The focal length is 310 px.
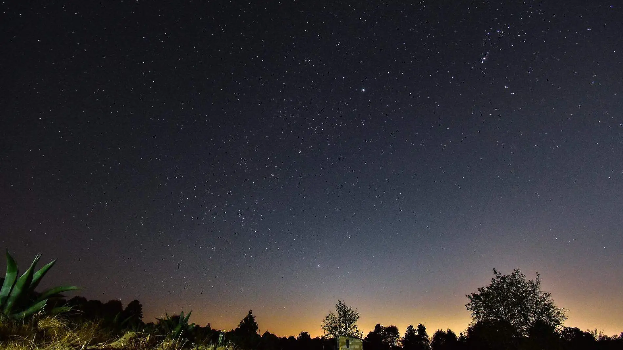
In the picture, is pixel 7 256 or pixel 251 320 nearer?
pixel 7 256

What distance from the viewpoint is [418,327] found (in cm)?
6481

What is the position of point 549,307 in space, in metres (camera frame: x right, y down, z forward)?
(22.82, 12.76, 30.05)

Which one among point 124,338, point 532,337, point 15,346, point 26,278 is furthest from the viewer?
point 532,337

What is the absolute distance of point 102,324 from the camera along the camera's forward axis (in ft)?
20.9

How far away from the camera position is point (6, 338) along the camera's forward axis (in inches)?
142

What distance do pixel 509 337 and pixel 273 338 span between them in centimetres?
2268

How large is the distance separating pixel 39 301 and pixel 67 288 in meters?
0.40

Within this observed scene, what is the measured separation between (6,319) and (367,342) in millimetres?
65344

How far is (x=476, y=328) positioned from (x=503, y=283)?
27.9 ft

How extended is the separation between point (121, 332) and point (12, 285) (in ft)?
7.18

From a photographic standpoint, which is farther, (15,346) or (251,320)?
(251,320)

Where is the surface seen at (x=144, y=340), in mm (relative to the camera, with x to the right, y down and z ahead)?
(-3063, 3021, 5730)

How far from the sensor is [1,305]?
4.30 metres

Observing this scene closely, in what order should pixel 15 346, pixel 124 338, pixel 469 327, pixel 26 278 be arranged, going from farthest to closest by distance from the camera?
pixel 469 327
pixel 124 338
pixel 26 278
pixel 15 346

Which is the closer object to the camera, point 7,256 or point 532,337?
point 7,256

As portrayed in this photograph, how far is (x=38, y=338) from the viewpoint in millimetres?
3994

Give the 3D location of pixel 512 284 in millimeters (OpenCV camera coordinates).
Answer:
(20553, 11240, 32000)

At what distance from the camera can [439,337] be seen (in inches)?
2301

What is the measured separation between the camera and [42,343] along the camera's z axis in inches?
152

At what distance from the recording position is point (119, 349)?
472 cm

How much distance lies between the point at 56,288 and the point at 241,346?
6401 mm

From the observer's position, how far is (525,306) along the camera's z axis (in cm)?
3073
